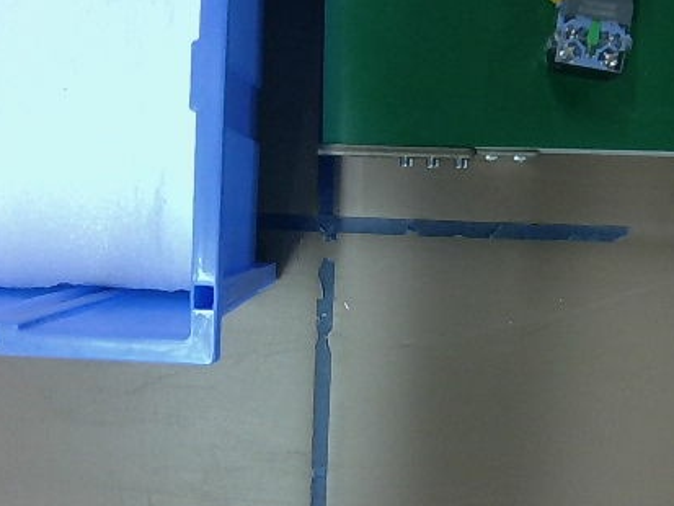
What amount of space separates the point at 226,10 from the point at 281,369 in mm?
228

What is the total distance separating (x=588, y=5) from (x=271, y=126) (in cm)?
19.7

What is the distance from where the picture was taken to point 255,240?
461 mm

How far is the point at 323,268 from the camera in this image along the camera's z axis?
1.535 ft

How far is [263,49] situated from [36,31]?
0.411 feet

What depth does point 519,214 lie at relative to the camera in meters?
0.455

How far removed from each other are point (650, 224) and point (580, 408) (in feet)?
0.401

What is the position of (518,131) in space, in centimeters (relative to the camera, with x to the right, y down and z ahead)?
(9.3, -6.2, 38.2)

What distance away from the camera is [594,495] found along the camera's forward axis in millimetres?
459

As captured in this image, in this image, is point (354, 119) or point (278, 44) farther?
point (278, 44)

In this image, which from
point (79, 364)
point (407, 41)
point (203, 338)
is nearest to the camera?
point (203, 338)

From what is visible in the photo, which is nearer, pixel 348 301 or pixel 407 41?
pixel 407 41

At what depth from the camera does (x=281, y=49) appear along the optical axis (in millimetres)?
463

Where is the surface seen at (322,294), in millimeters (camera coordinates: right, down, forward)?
(-9, 26, 469)

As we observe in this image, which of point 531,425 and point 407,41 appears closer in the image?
point 407,41

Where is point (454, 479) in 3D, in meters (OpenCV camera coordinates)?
(0.073, 0.141, 0.467)

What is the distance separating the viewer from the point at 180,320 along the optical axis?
379mm

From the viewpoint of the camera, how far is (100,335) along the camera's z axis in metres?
0.344

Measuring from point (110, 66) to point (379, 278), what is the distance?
196 millimetres

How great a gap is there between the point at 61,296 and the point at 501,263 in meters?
0.252

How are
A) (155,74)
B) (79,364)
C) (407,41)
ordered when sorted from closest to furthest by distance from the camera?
1. (407,41)
2. (155,74)
3. (79,364)

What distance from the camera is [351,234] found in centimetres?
46.5

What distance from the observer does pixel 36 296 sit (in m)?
0.432
